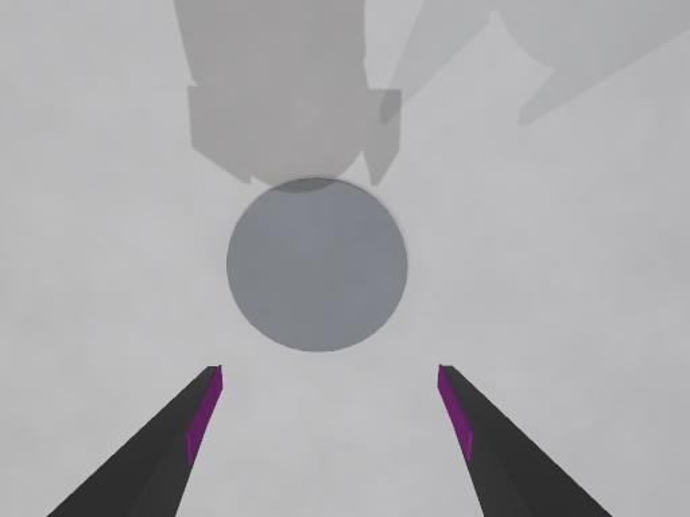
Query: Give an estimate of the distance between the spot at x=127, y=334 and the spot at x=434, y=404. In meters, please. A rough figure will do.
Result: Best guess: 0.20 m.
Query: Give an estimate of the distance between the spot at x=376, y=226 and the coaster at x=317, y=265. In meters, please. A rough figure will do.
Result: Best guess: 0.04 m.
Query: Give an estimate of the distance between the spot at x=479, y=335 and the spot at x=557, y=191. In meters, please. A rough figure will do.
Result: Best guess: 0.10 m.
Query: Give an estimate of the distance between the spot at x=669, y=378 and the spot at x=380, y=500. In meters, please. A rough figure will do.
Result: Best guess: 0.20 m.
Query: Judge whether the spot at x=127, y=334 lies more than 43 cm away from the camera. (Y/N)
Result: N
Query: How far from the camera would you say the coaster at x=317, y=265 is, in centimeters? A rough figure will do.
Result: It's about 27 cm away.
